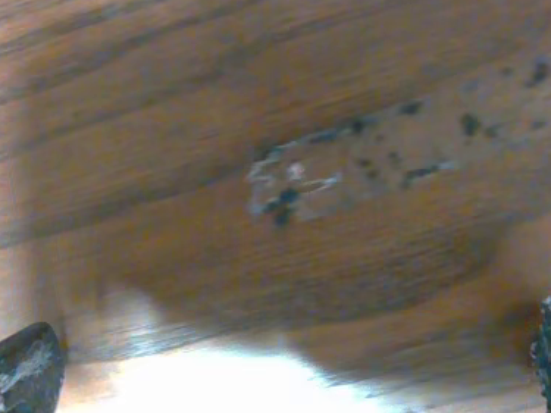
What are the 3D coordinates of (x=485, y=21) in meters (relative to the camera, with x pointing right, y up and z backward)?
(0.039, 0.034, -0.087)

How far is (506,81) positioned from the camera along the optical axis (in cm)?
8.8

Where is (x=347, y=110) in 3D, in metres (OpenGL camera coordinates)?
(0.014, 0.018, -0.091)

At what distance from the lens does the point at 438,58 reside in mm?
88

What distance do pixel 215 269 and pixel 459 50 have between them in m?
0.064

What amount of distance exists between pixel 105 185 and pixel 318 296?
0.048 meters

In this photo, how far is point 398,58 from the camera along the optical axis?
0.291ft

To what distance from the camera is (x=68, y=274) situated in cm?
10.0

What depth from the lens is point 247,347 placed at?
0.328ft

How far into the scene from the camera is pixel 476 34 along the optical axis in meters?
0.087

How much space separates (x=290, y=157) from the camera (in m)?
0.093

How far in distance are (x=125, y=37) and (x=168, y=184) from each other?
29 mm

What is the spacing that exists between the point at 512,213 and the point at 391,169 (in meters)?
0.025

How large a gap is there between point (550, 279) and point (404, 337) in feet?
0.102

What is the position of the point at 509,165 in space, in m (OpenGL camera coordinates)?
(0.045, 0.008, -0.091)

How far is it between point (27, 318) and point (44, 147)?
37 mm

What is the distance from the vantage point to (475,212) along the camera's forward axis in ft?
0.304

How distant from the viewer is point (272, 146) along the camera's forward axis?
0.304ft
